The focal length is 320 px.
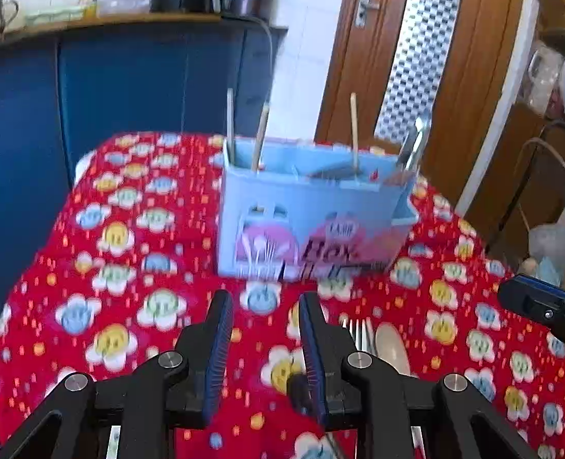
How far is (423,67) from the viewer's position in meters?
1.282

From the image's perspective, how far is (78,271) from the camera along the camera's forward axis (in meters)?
0.251

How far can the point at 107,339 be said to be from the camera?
20.5 centimetres

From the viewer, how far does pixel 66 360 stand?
180 mm

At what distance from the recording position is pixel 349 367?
0.076 meters

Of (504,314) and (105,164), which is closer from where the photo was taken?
(504,314)

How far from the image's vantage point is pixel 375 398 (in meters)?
0.065

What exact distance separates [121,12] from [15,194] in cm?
73.0

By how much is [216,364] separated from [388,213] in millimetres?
223

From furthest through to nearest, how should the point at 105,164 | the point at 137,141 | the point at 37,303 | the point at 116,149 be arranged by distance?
the point at 137,141 → the point at 116,149 → the point at 105,164 → the point at 37,303

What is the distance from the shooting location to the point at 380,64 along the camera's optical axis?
1.348 meters

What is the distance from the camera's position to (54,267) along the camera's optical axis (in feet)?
0.791

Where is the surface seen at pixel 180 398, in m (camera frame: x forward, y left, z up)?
(0.070, 0.026, -0.044)

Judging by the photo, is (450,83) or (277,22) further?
(277,22)

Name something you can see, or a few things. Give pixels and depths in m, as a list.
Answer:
- red flowered tablecloth (123, 276): 0.258 m
- light blue utensil box (311, 219): 0.258 m
- spoon (391, 348): 0.237 m
- wooden door (428, 36): 1.188 m

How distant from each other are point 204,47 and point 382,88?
915mm

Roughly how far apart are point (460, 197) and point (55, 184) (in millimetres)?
1778

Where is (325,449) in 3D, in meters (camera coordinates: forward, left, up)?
(0.173, -0.030, -0.147)
